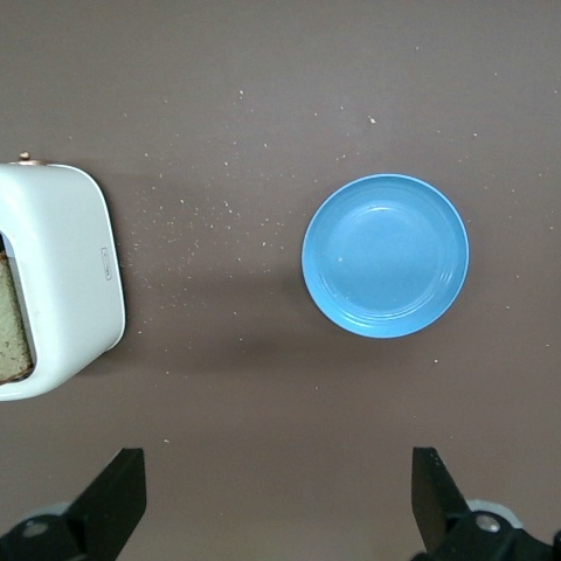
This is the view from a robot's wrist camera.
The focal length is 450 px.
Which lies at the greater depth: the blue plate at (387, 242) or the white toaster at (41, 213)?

the blue plate

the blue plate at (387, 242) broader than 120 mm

yes

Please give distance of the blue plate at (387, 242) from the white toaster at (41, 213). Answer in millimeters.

367 mm

